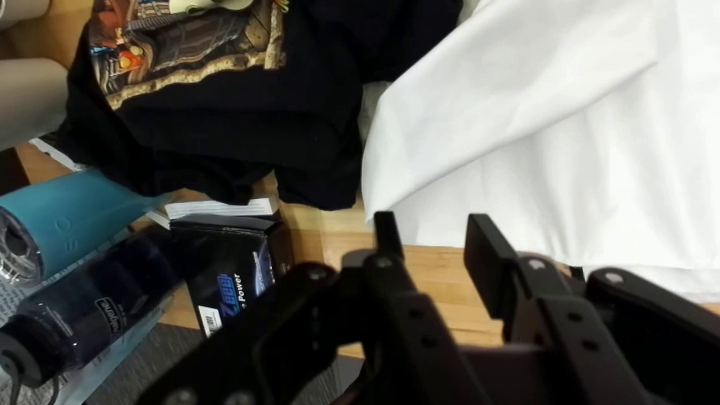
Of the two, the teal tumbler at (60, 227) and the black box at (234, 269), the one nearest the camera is the teal tumbler.
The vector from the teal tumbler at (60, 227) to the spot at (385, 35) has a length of 35 centimeters.
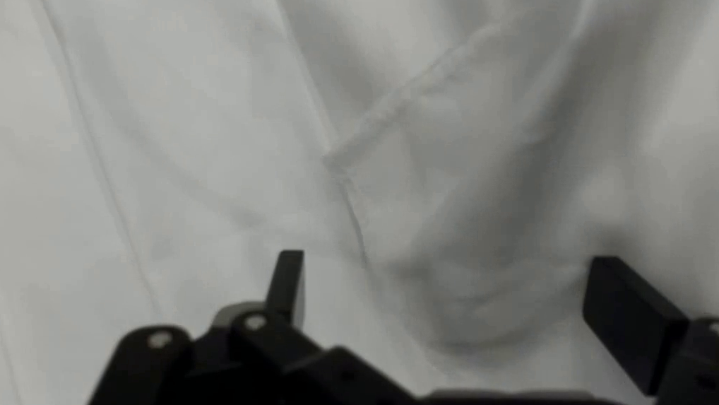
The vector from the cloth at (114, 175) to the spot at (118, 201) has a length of 1 centimeter.
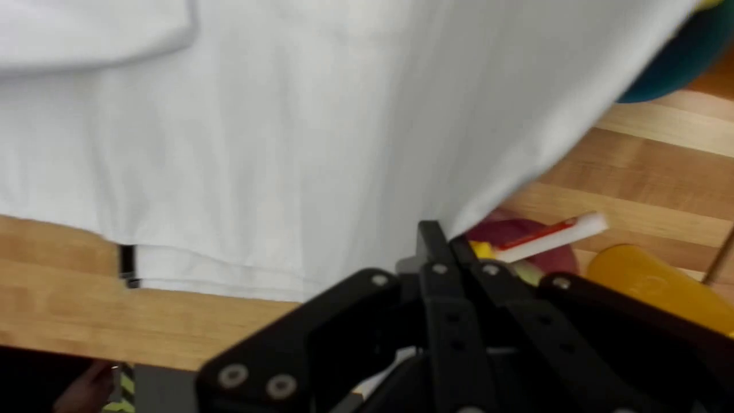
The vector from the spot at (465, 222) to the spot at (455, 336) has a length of 8 centimeters.
